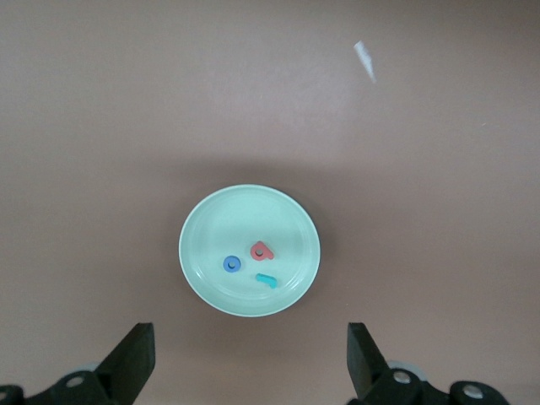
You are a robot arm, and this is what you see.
(1) What's the camera depth reading for the green plate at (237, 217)?
1. 9.9 inches
2. 18.6 inches
Solution: 2
(2) gripper to the green plate: go left or go right?
1. left
2. right
Solution: 1
(3) How much do I need to move up or down, in my own frame, to center the gripper on the green plate?
Solution: up 0.8 inches
